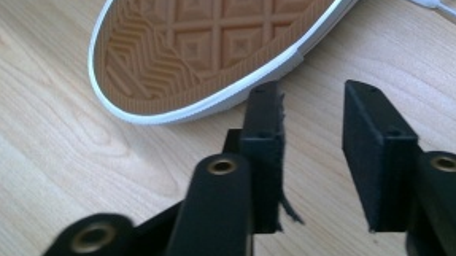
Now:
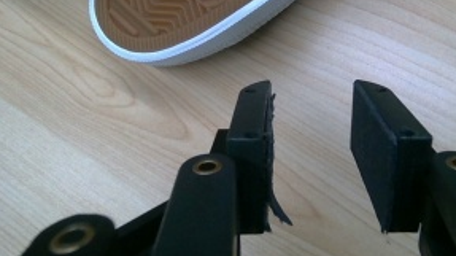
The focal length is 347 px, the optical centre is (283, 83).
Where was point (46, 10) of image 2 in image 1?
[52, 48]
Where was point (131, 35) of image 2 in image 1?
[125, 96]
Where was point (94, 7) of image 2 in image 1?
[92, 62]
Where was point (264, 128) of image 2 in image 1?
on the gripper
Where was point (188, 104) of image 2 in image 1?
[180, 160]
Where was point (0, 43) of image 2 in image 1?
[6, 80]
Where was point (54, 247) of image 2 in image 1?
on the gripper
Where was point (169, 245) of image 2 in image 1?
on the gripper
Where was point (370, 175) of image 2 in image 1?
on the gripper
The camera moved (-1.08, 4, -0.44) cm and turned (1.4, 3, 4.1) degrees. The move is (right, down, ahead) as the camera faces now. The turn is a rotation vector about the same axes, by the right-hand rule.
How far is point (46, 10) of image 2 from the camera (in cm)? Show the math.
Match in image 1: (52, 48)
Lens distortion: small
With the camera's turn undone = (52, 48) rotated by (-1.4, -3, -4.1) degrees = (24, 73)
Parallax in y = 73 - 10 = 63 px
Pixels from centre = 73 - 83 = -10 px
Depth = (focal length * move down - pixels from centre * move ahead) / parallax = (347 * 4 - (-10) * (-0.44)) / 63 = (1388 - 4.4) / 63 = 1383.6 / 63 = 22.0 cm
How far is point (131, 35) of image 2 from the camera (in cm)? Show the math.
Match in image 1: (125, 96)
Lens distortion: small
With the camera's turn undone = (125, 96) rotated by (-1.4, -3, -4.1) degrees = (104, 117)
Parallax in y = 117 - 35 = 82 px
Pixels from centre = 117 - 83 = 34 px
Depth = (focal length * move down - pixels from centre * move ahead) / parallax = (347 * 4 - 34 * (-0.44)) / 82 = (1388 - (-14.96)) / 82 = 1402.96 / 82 = 17.1 cm
